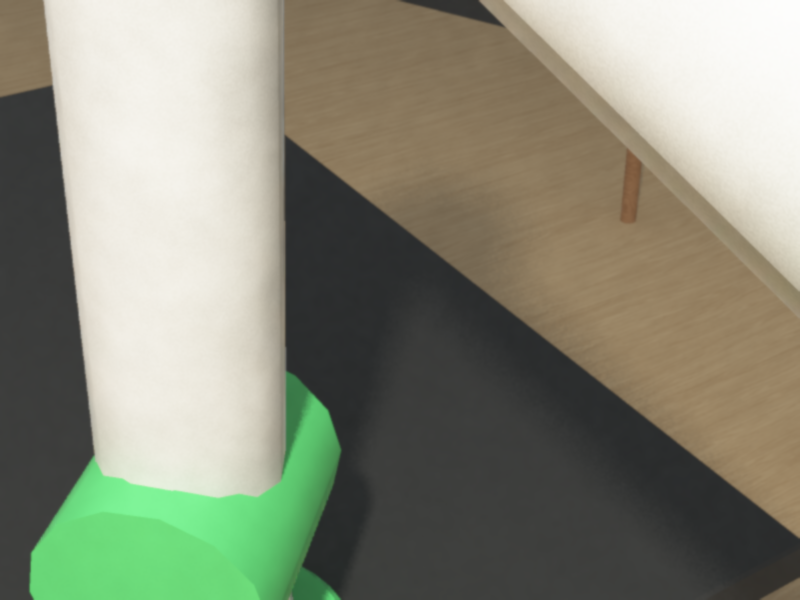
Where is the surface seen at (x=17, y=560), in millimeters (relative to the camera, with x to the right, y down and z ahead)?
(-214, 146, 710)

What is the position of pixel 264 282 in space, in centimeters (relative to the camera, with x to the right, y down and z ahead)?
(-5.1, -0.7, 47.4)

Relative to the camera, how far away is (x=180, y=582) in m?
0.506

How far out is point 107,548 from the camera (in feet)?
1.655

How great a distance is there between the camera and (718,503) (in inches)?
29.21

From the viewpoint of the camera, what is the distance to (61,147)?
1.486 ft

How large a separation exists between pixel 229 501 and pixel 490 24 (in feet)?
8.858

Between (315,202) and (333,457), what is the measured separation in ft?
1.613

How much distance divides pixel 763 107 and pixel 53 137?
1.013 metres

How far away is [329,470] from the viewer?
585 mm

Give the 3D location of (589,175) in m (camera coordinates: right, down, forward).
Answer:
(0.360, -0.237, 2.415)

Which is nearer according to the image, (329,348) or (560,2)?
(560,2)

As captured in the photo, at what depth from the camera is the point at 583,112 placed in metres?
2.655

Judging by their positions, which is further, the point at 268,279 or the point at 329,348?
the point at 329,348

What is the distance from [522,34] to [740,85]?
0.206ft

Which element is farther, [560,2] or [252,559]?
[252,559]

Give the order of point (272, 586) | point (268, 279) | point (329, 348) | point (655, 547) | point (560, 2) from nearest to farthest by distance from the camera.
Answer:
point (560, 2), point (268, 279), point (272, 586), point (655, 547), point (329, 348)

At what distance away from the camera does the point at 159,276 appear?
1.469 ft

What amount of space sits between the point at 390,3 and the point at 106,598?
9.314 feet

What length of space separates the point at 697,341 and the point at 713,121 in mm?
1751

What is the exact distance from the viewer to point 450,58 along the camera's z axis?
9.548ft

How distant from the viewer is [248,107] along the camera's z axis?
0.427m

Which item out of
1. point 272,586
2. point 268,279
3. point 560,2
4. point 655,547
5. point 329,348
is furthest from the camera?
point 329,348
